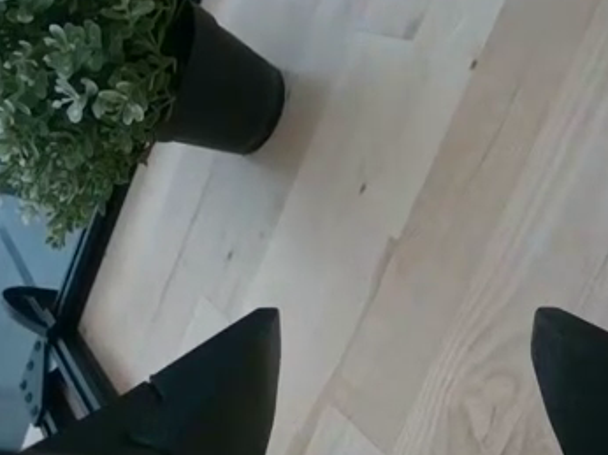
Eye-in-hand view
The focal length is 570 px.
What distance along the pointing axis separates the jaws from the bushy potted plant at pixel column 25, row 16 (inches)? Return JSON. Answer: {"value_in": 6.1}
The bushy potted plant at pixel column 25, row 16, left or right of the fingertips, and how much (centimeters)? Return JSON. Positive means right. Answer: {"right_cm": -14.9}
